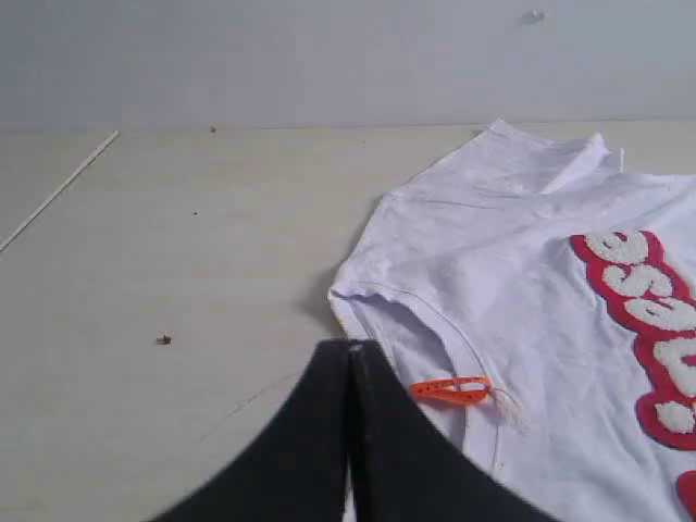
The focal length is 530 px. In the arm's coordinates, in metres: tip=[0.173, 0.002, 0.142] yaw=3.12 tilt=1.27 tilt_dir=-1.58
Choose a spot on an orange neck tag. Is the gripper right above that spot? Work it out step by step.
Orange neck tag: pixel (450, 387)
Spot straight below the gripper: below the picture
Error right in the picture ≈ 0.052 m
Error up in the picture ≈ 0.126 m
Picture right, in the arm's axes = (cos(yaw), sin(yaw)) = (cos(3.12), sin(3.12)) = (-1.000, 0.022)
Picture up, in the arm's axes = (-sin(yaw), cos(yaw)) = (-0.022, -1.000)
Move = error right × picture right + error up × picture up = 0.052 × (-1.000, 0.022) + 0.126 × (-0.022, -1.000) = (-0.055, -0.125) m
Goal = tip + move = (0.173, 0.002) + (-0.055, -0.125) = (0.118, -0.123) m
Length of the move = √((-0.055)² + (-0.125)²) = 0.137 m
Lined up (within 0.02 m)? 0.137 ≥ 0.02, so no
